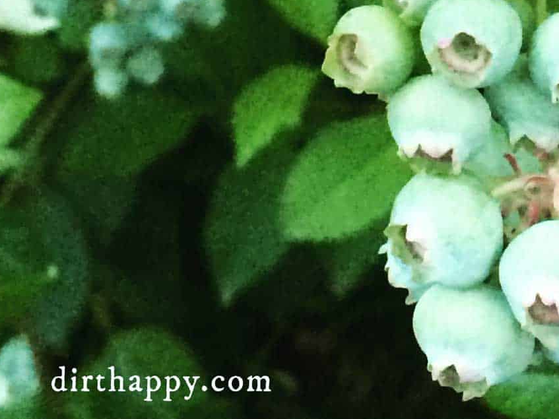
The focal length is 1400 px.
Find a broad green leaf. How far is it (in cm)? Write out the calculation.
Location: (246, 224)
Edges: (226, 303), (267, 152)
Size in the image = sqrt((267 - 226)**2 + (303 - 152)**2) = 156 px
Real size ~ 2.5 cm
Depth = focal length * real size / size in the image = 1400 * 2.5 / 156 = 22.4 cm
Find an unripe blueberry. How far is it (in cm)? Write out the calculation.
Location: (441, 235)
Edges: (391, 284), (484, 192)
Size in the image = sqrt((484 - 391)**2 + (284 - 192)**2) = 131 px
Real size ~ 1.3 cm
Depth = focal length * real size / size in the image = 1400 * 1.3 / 131 = 13.9 cm
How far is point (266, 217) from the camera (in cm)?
22.3
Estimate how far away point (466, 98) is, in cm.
14.0
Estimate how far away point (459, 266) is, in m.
0.138
